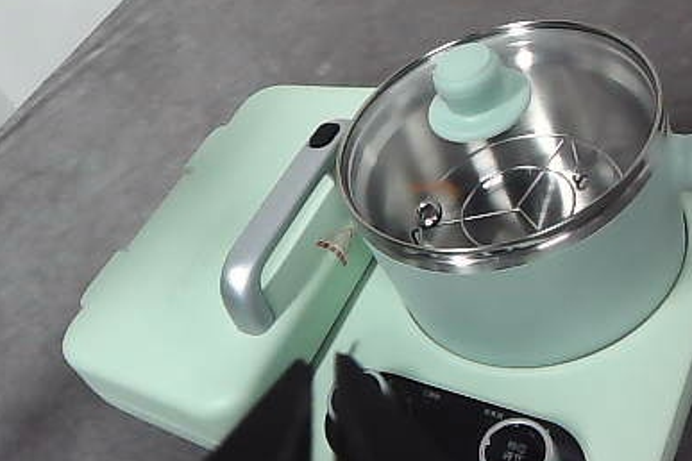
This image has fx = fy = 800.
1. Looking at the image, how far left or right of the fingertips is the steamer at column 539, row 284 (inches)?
Right 3.7 inches
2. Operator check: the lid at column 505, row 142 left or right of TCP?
Right
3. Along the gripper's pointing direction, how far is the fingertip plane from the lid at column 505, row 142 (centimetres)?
24.5 centimetres
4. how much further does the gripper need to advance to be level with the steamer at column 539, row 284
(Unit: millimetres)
206 millimetres
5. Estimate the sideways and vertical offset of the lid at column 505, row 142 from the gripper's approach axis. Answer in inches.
Right 3.3 inches; down 1.5 inches
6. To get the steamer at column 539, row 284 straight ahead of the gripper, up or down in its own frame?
Down
